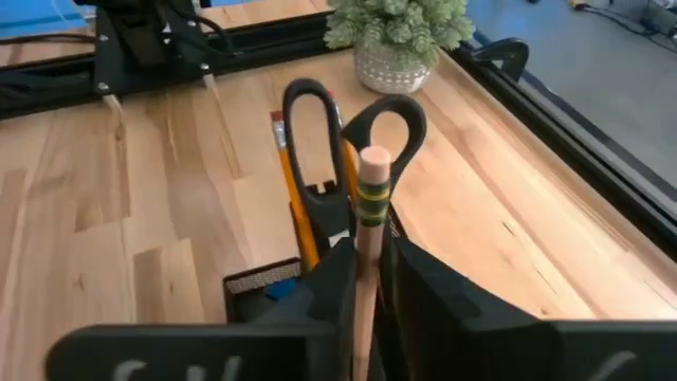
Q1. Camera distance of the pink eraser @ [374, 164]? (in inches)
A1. 3.3 inches

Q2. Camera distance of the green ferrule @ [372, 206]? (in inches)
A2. 3.6 inches

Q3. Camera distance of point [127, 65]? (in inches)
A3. 14.8 inches

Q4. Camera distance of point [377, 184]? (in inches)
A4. 3.4 inches

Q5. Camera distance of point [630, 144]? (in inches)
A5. 63.1 inches

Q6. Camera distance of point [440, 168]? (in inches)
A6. 13.0 inches

